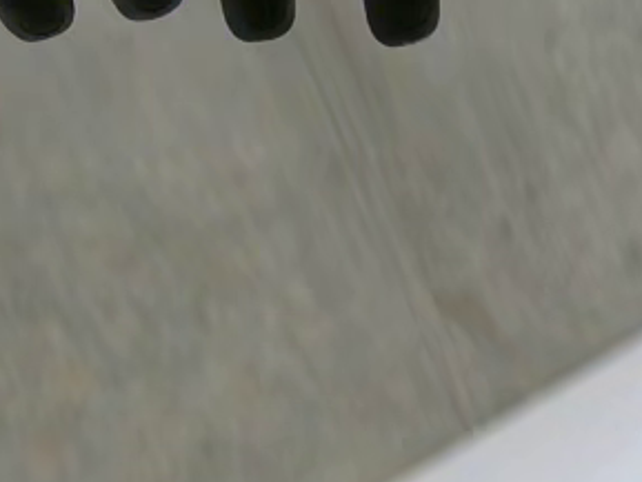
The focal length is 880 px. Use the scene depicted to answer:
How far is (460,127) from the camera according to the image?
29.28 inches

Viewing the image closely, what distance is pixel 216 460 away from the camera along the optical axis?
675 mm

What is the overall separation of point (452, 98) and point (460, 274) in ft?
0.493

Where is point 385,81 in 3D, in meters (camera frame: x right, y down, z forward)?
(0.055, -0.132, 0.725)

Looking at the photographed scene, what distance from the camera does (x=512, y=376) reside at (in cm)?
75.0

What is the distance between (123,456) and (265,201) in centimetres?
21.9

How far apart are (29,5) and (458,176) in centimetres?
63.1

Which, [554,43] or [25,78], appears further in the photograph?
[554,43]

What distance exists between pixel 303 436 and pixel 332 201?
190 millimetres

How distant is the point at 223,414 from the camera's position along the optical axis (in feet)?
2.223

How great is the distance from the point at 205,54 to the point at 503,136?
0.262 m

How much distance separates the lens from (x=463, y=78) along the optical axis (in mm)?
745

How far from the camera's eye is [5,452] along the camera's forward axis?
634 millimetres

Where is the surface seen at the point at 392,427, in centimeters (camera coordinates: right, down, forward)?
(6.0, 15.5, 71.7)

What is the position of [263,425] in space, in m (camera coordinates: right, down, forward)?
(-0.044, 0.144, 0.687)

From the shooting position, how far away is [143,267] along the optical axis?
0.664m

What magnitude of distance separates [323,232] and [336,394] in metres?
0.131

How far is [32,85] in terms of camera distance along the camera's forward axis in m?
0.647

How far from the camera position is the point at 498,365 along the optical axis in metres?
0.747
